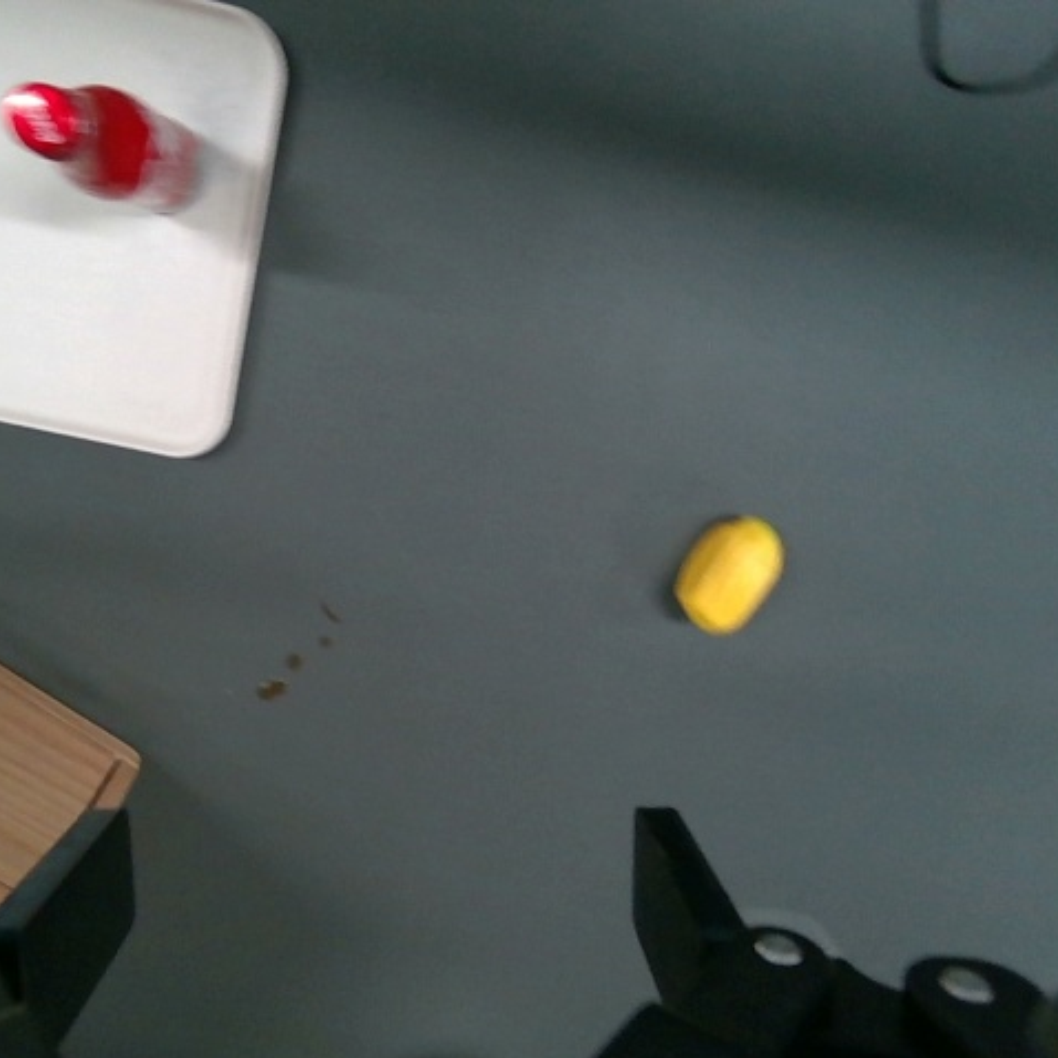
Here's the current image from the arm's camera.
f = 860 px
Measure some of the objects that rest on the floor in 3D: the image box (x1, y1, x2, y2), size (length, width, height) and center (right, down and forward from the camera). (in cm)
yellow oval object: [675, 516, 784, 635], [8.0, 5.2, 4.3], [13.2, 2.6, 59.9] cm

